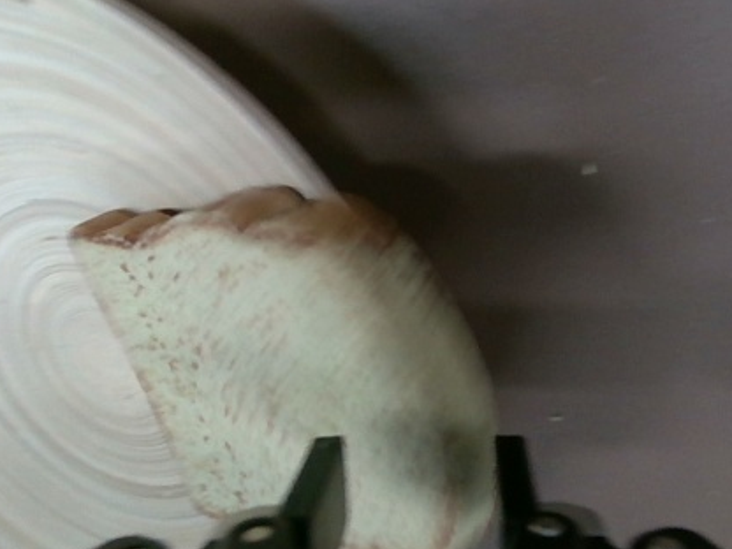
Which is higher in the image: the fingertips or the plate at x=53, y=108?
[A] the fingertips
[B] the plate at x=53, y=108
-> B
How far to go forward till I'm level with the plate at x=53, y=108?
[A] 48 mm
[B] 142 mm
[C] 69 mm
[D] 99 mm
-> C
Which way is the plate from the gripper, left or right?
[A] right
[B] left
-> B
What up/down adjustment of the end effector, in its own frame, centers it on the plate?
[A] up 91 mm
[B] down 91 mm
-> A
